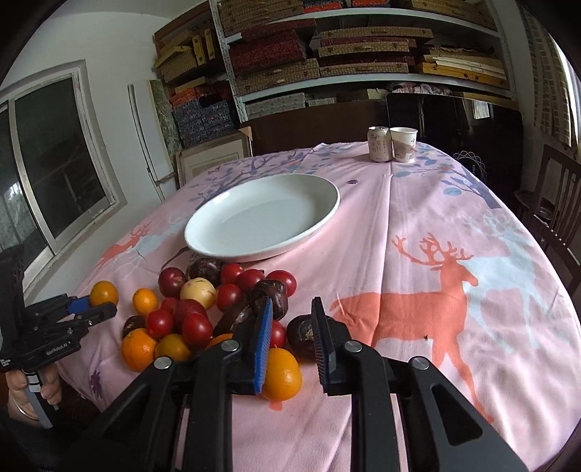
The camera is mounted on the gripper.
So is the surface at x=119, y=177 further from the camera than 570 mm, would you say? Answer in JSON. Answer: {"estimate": true}
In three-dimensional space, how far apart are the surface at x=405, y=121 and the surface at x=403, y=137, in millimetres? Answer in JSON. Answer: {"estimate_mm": 751}
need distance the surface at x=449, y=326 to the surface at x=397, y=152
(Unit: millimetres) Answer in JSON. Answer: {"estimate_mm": 477}
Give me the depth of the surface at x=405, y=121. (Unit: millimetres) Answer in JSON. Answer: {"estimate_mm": 966}
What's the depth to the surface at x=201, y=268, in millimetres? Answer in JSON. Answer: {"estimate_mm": 249}
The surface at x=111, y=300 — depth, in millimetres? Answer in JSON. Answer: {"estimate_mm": 186}
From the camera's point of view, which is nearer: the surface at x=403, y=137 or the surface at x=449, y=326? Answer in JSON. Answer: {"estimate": "surface at x=449, y=326"}
